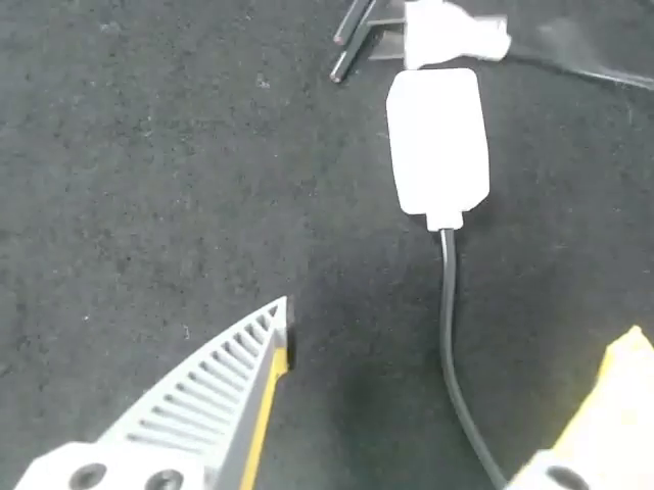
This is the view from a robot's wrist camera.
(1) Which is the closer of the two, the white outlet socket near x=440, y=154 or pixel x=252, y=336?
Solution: pixel x=252, y=336
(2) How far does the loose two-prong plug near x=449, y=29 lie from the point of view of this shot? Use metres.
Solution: approximately 0.187 metres
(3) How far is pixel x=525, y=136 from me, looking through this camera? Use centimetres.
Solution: approximately 18.7 centimetres
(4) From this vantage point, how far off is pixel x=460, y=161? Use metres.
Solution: approximately 0.163 metres
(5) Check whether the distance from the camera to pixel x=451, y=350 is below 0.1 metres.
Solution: nope
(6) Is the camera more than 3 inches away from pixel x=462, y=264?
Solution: yep
